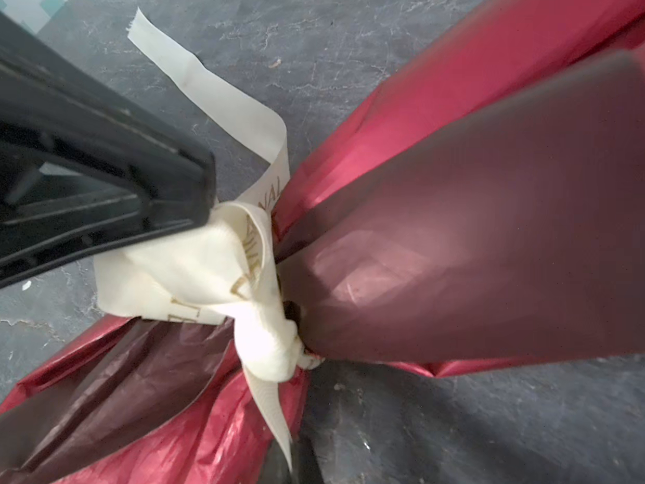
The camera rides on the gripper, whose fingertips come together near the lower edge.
What is the two-direction offset between the gripper axis and the cream ribbon at pixel (233, 268)?
Left 1.2 cm, up 5.0 cm.
By how much should the gripper move forward to bring its tips level with the cream ribbon at pixel (233, 268)?
~1.1 cm.
